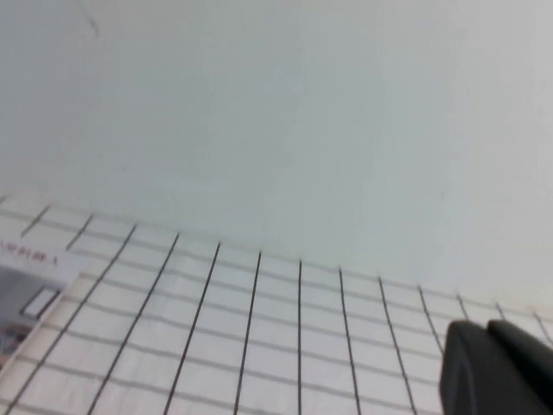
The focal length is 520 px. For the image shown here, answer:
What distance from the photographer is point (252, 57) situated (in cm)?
47.8

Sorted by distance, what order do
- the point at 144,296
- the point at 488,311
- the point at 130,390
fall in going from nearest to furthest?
the point at 130,390, the point at 144,296, the point at 488,311

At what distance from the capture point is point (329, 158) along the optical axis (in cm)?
52.3

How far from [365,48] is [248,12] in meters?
0.11

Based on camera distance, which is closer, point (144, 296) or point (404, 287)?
point (144, 296)

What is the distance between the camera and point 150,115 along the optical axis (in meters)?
0.51

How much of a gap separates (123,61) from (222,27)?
0.10 metres

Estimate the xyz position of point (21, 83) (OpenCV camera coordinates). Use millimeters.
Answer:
(-242, -129, 504)

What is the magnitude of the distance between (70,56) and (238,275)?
25.9 centimetres

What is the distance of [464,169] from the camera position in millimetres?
523

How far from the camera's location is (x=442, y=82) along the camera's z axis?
0.48 m

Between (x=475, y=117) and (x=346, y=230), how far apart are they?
169mm

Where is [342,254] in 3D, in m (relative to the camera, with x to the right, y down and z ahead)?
(0.075, 0.039, 0.576)

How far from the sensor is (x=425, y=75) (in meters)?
0.48

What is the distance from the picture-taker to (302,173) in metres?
0.53

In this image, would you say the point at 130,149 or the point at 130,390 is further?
the point at 130,149

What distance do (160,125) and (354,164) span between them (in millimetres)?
196

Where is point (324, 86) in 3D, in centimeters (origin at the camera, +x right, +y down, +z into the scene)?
(4.6, -12.3, 48.7)

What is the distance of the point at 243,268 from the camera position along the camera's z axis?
53.8 centimetres

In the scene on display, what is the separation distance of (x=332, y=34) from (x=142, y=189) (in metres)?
0.24

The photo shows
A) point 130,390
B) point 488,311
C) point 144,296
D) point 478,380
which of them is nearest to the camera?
point 478,380

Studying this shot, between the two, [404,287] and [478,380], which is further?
[404,287]

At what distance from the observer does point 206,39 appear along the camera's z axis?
0.47 meters
